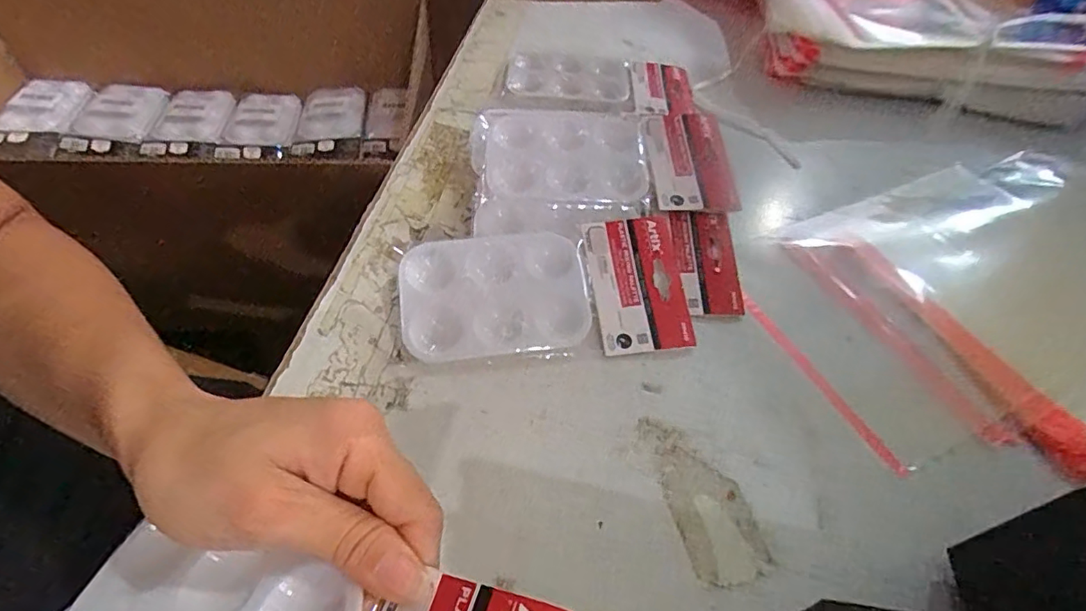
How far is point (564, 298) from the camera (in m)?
0.37
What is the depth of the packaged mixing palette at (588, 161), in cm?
43.8
